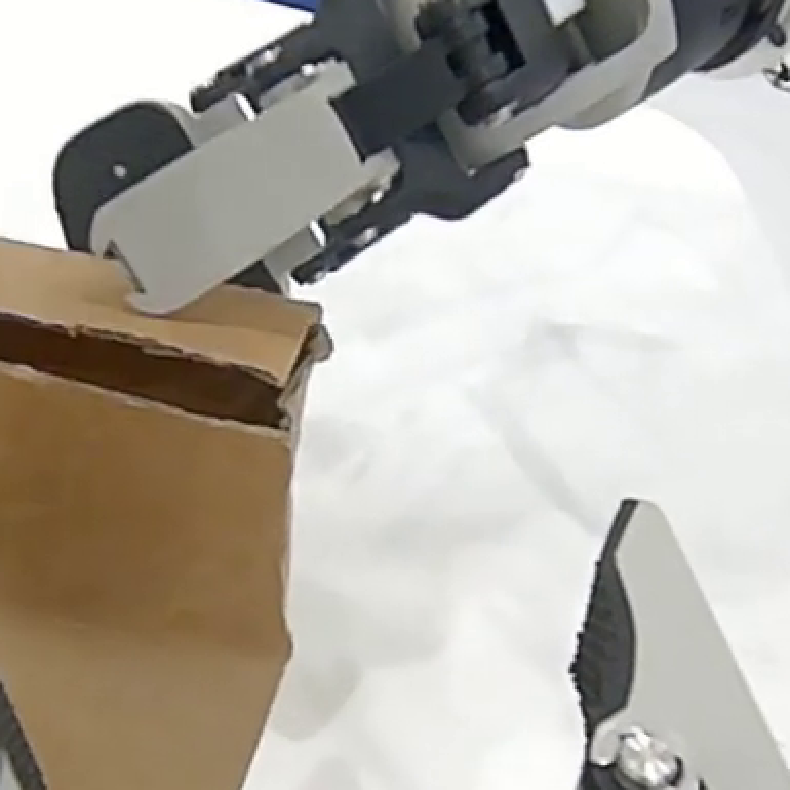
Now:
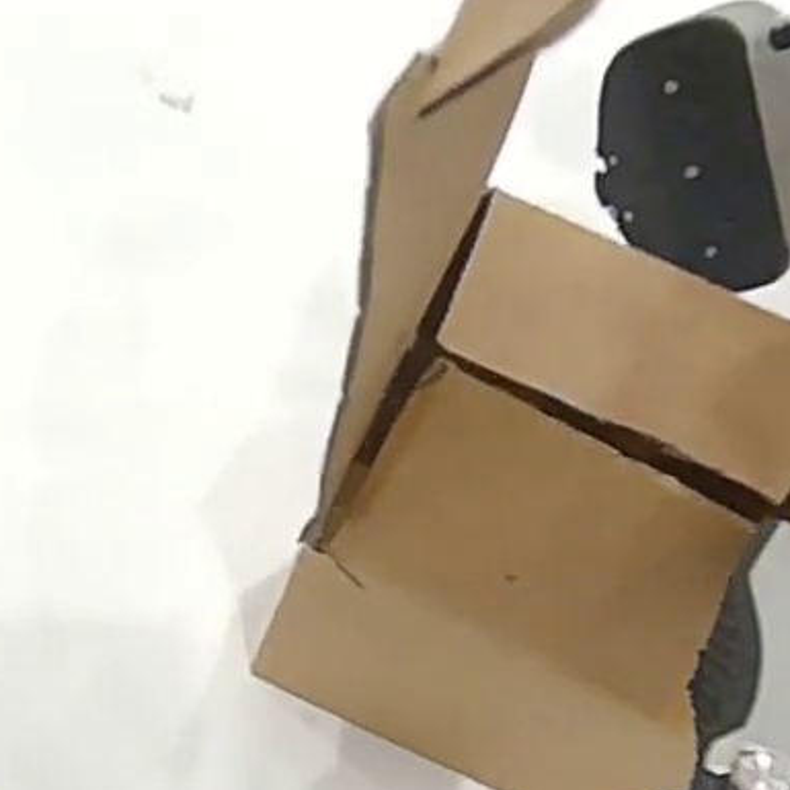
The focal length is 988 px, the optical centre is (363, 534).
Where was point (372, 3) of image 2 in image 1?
out of view
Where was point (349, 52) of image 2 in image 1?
out of view
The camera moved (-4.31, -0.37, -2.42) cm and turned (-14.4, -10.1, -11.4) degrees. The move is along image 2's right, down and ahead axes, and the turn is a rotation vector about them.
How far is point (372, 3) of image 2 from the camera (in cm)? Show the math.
In image 1: out of view, so can't triangulate
Depth: about 30.2 cm
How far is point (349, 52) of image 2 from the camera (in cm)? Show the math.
In image 1: out of view, so can't triangulate
Depth: about 29.3 cm
